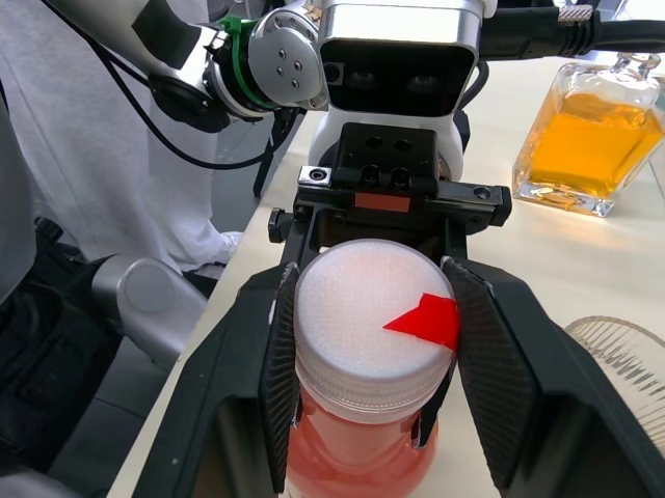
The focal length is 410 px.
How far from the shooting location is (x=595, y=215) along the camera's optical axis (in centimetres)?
38.3

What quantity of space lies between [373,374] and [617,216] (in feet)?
1.347

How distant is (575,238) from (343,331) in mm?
357

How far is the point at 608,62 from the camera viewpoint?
0.342 m

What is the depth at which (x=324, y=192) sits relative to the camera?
0.453ft

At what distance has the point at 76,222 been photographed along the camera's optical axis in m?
0.721

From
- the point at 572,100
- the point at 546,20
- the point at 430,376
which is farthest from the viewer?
the point at 572,100

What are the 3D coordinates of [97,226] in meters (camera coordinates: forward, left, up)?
(0.740, 0.435, 0.037)

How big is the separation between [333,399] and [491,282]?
0.042 m

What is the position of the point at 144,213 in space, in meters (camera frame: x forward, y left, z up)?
(0.775, 0.363, 0.065)

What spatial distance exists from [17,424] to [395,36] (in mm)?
480

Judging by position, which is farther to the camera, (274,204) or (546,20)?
(274,204)

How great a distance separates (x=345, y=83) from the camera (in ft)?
0.386

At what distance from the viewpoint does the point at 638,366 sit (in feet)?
0.681

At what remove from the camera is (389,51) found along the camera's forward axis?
0.335ft

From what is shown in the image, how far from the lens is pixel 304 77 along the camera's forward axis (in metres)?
0.231

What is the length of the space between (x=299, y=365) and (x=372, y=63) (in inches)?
3.12

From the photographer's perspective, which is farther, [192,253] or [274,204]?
[192,253]

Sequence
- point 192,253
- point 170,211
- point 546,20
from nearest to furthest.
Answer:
point 546,20 → point 170,211 → point 192,253

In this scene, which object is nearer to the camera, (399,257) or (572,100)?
(399,257)

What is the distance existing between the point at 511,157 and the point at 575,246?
4.84 inches

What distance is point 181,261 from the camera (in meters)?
1.054

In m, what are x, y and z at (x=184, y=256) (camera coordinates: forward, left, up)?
(1.041, 0.384, -0.026)
